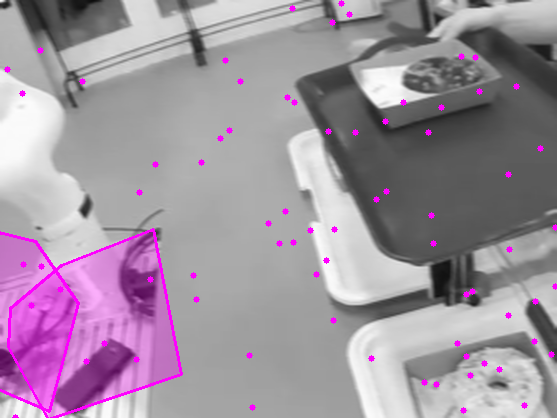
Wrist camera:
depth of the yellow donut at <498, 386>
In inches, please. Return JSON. {"value_in": 21.8}
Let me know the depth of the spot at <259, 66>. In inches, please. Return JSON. {"value_in": 151.0}
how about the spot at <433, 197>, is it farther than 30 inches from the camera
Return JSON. {"value": false}
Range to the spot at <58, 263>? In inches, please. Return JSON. {"value_in": 39.9}
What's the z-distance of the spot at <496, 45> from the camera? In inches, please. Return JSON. {"value_in": 27.1}
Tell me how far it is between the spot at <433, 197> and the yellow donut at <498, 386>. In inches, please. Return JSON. {"value_in": 8.4}
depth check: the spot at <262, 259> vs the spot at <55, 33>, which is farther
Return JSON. {"value": "spot at <55, 33>"}
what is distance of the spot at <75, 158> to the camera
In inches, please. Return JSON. {"value_in": 132.7}
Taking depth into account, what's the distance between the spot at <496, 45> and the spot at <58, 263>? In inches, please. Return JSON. {"value_in": 31.9}
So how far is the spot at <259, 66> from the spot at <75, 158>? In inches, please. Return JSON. {"value_in": 53.1}
